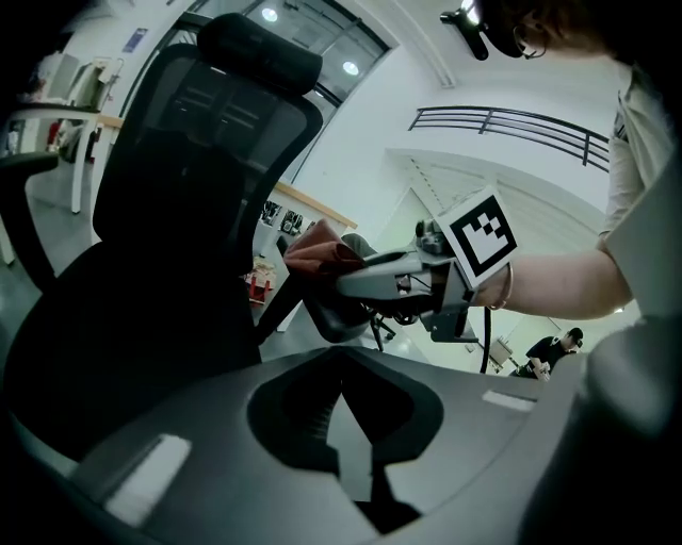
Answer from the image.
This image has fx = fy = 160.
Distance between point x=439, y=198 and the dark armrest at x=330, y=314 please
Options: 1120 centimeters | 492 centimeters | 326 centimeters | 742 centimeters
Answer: 492 centimeters
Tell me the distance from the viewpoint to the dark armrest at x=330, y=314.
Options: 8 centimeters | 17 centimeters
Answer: 17 centimeters
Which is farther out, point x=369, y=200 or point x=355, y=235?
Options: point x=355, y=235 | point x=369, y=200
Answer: point x=369, y=200
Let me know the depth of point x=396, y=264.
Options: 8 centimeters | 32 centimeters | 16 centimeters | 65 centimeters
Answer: 16 centimeters
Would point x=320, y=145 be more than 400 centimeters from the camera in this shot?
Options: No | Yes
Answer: No
